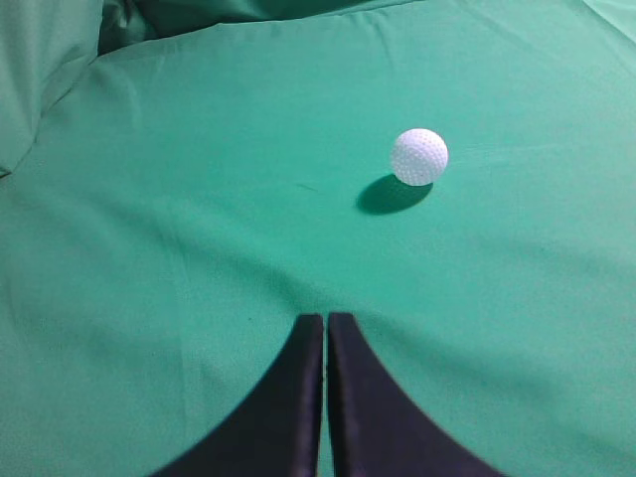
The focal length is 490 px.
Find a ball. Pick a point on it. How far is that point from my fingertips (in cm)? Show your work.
Where the fingertips would meet: at (327, 351), depth ≈ 12.0 cm
Ball: at (420, 153), depth ≈ 31.8 cm
Ahead = object depth - fingertip depth = 31.8 - 12.0 = 19.8 cm
Right of the fingertips ≈ 6.5 cm
Down from the fingertips ≈ -7.6 cm
Straight-line distance = √(ahead² + right² + down²) = √(19.8² + 6.5² + (-7.6)²) = 22.2 cm
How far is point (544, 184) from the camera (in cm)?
33.4
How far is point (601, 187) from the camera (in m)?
0.33
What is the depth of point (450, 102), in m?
0.41
